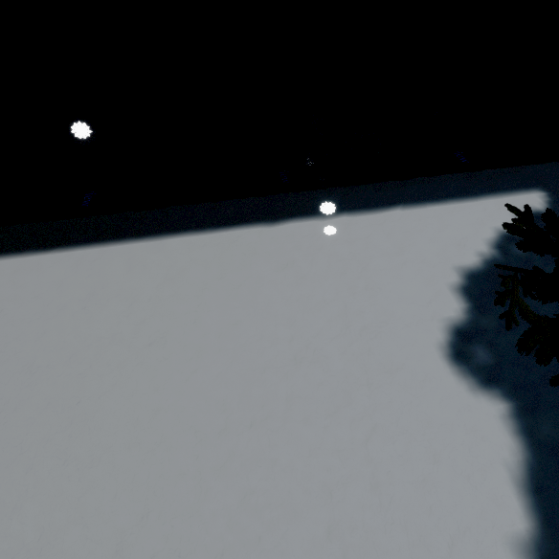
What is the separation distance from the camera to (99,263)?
10.8 feet

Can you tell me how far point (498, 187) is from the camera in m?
3.82

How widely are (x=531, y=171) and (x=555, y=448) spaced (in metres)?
3.58

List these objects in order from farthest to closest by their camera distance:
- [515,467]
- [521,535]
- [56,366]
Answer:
[56,366] > [515,467] > [521,535]

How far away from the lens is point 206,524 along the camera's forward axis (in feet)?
6.41

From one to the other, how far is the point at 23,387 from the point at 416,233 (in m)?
3.94

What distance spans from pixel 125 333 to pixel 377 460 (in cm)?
227

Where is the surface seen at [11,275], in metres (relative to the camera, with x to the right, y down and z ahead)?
(-2.78, -0.05, 3.27)

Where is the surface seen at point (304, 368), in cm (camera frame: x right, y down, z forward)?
(21, 72, 251)

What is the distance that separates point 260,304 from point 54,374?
5.85 ft

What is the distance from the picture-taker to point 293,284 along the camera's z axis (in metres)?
3.02

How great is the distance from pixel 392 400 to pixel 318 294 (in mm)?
1103

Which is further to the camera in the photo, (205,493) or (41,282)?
(41,282)

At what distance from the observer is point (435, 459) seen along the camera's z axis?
2091mm

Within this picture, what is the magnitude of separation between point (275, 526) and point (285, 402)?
73 centimetres

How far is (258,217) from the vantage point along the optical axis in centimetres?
365

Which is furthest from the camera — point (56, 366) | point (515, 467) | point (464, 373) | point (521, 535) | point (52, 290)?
point (52, 290)

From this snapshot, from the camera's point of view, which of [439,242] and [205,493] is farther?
[439,242]

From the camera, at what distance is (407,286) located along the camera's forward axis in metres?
2.95

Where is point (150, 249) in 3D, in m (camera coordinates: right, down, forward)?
(-1.41, -0.34, 3.40)

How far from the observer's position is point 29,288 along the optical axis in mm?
3157

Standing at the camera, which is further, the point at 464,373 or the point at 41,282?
the point at 41,282

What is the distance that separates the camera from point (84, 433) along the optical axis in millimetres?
2308
